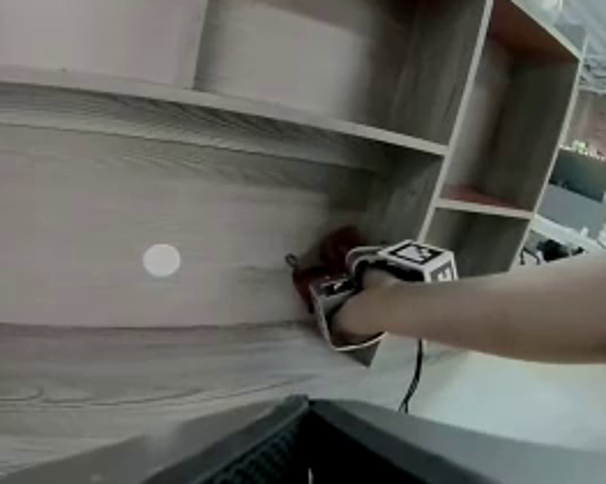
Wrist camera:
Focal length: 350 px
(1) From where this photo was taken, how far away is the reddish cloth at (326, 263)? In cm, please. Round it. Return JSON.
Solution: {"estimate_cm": 53}
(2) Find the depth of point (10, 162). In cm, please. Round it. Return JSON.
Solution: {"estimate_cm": 33}
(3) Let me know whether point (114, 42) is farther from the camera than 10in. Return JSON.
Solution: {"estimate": true}
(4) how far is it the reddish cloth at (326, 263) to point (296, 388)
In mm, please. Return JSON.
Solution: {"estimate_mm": 187}
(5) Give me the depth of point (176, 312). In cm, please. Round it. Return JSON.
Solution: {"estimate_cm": 50}
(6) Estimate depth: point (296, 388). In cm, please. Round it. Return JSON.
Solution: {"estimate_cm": 46}
